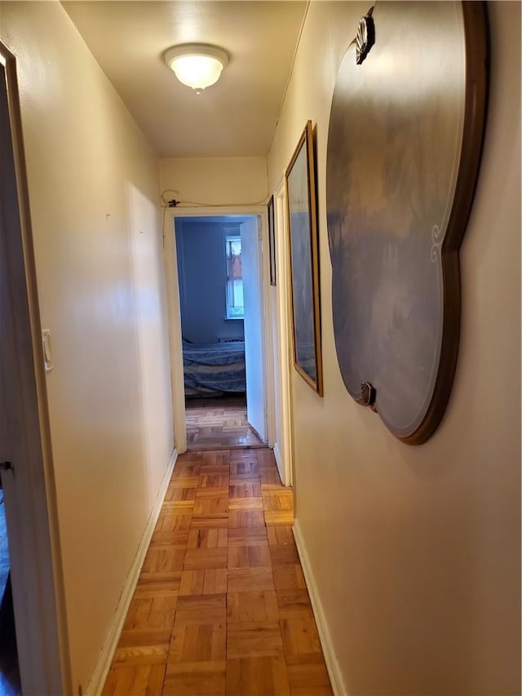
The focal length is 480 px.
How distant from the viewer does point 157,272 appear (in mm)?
3238

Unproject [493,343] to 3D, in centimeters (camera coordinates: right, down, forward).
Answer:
(26, -1, 54)

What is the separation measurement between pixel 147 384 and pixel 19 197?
5.43 feet

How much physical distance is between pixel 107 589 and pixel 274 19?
212cm

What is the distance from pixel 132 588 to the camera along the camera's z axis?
2123mm

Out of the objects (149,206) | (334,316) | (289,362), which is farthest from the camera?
(149,206)

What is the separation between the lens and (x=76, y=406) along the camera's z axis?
1.50m

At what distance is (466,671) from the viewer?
63 centimetres

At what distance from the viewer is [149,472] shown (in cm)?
271

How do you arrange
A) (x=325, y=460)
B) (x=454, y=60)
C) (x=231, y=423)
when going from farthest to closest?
(x=231, y=423), (x=325, y=460), (x=454, y=60)

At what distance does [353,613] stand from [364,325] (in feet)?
2.73

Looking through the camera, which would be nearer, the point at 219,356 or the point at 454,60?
the point at 454,60

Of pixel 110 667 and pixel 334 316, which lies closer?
pixel 334 316

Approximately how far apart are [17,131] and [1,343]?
1.70 feet

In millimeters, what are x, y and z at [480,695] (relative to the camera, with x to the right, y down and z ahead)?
(268, 423, 590)

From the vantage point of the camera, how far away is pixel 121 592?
1.98 meters

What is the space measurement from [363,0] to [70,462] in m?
1.37

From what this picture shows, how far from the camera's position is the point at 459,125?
1.80 ft

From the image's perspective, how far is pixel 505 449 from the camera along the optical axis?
519 millimetres

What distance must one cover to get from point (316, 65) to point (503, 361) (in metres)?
1.34

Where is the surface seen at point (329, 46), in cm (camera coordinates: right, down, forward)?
(19, -81, 131)

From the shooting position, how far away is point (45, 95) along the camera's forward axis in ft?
4.46

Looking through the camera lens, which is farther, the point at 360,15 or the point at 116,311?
the point at 116,311
